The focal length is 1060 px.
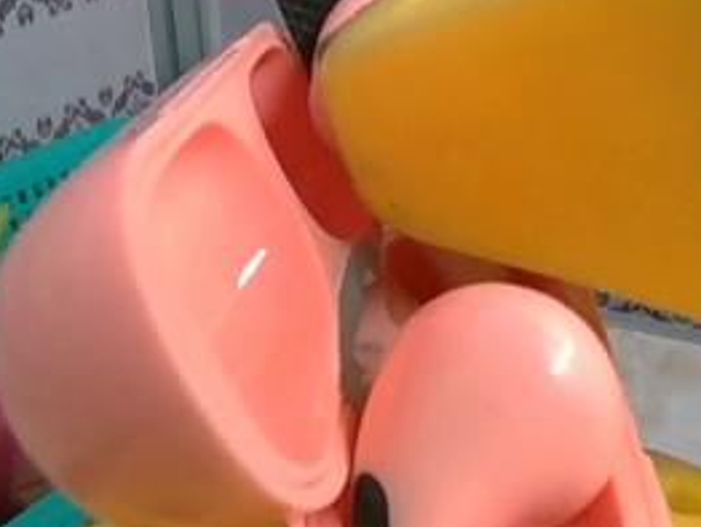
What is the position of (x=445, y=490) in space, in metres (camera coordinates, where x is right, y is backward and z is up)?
(0.006, -0.066, -0.014)

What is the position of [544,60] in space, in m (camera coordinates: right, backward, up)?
(0.012, -0.062, 0.012)

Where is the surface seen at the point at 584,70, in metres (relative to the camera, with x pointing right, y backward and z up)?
(0.014, -0.061, 0.011)

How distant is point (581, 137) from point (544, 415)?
0.02 meters

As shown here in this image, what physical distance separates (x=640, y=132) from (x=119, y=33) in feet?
2.40

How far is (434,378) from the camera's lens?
67 millimetres

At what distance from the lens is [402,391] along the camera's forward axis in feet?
0.22

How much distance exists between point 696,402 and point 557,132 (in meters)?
0.55

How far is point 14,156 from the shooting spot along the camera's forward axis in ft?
2.29

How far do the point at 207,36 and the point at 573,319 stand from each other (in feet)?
2.46

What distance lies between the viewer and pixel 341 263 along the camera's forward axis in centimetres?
7.8

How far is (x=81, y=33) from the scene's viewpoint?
0.72 meters

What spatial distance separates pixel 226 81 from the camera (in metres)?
0.07

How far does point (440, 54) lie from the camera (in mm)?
66

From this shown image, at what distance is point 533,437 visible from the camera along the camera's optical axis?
65 mm

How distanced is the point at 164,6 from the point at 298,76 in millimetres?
722

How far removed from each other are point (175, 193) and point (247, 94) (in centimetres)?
1.4

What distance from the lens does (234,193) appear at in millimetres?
71
